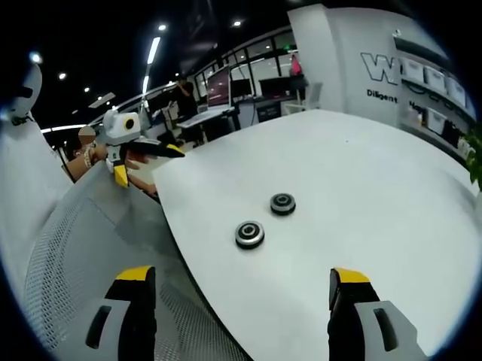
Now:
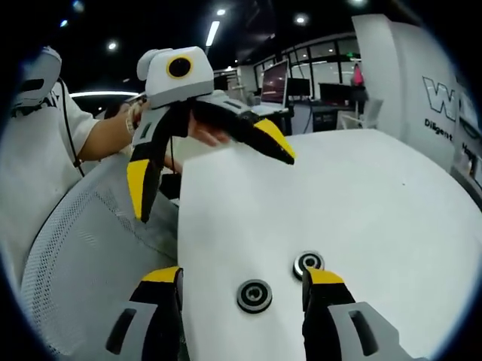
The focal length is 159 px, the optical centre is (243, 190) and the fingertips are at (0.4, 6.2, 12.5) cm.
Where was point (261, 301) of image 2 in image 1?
[256, 234]
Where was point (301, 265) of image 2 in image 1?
[276, 201]
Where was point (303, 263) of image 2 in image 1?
[277, 200]
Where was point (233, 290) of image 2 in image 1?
[229, 239]
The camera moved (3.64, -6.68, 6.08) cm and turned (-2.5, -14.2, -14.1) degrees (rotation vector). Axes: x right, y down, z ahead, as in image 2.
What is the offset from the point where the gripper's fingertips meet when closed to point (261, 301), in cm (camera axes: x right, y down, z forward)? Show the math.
Same point in image 1: (256, 234)
Lens distortion: too large to triangulate
Depth by eye ≈ 15.0 cm
Right of the camera ≈ 2.1 cm
Down from the camera ≈ 12.8 cm
From the fingertips = (right, down, depth) - fingertips = (2.1, 12.8, 15.0) - (0.4, 6.2, 12.5) = (1.7, 6.6, 2.5) cm
Between the fingers? no
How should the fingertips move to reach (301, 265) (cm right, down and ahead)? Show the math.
Same point in image 1: (276, 201)
Lens distortion: too large to triangulate
Depth by eye ≈ 18.0 cm
Right of the camera ≈ 7.5 cm
Down from the camera ≈ 9.7 cm
From the fingertips = (right, down, depth) - fingertips = (7.5, 9.7, 18.0) - (0.4, 6.2, 12.5) = (7.1, 3.5, 5.5) cm
Between the fingers? no
